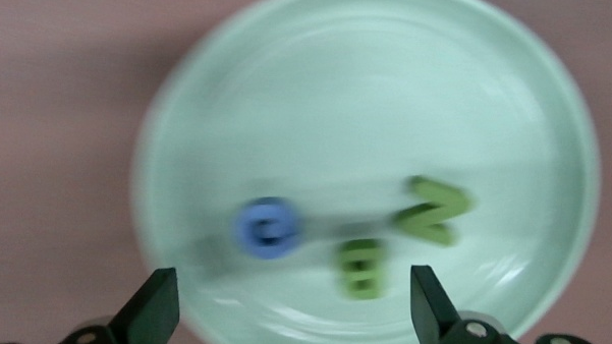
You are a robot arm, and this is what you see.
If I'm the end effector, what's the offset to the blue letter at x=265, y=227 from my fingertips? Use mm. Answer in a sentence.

In the end effector's own frame, reaching the blue letter at x=265, y=227 takes a move of 16 millimeters to the left, 8 millimeters up and 33 millimeters forward.

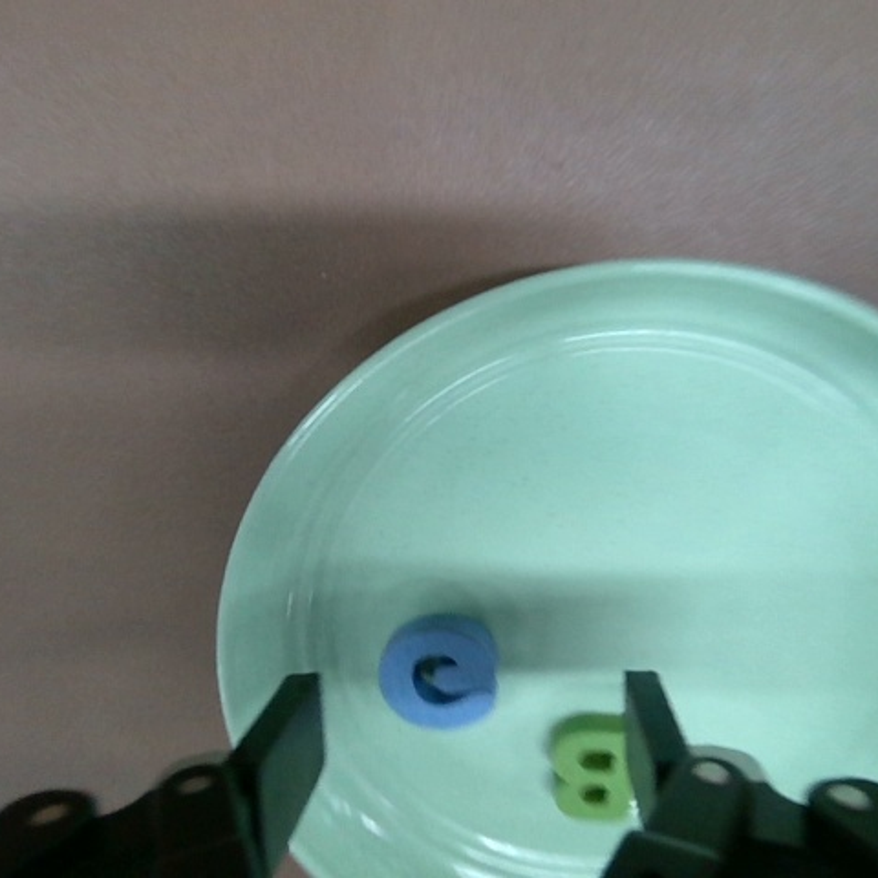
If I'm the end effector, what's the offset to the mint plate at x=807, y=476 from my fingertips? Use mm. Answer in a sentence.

In the end effector's own frame, reaching the mint plate takes a move of 83 millimeters to the right, 49 millimeters up and 18 millimeters forward.

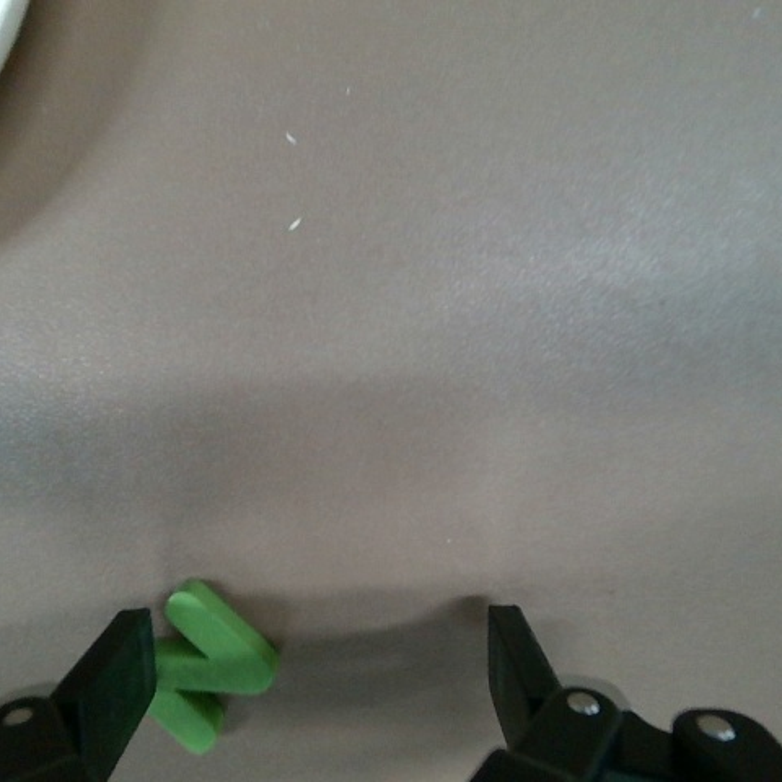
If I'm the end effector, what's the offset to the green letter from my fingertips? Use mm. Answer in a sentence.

In the end effector's own frame, reaching the green letter takes a move of 27 millimeters to the left, 5 millimeters down and 12 millimeters back.

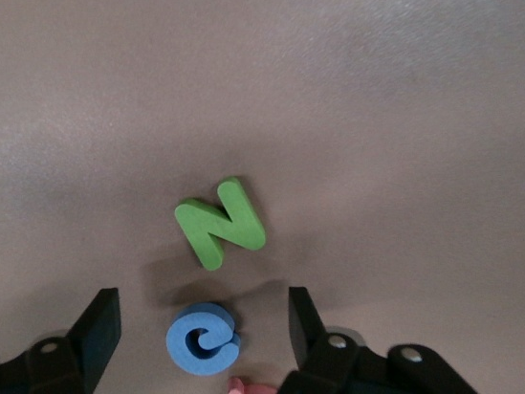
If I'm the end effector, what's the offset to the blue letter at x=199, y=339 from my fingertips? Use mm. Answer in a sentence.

In the end effector's own frame, reaching the blue letter at x=199, y=339 takes a move of 2 millimeters to the left, 17 millimeters down and 1 millimeter back.

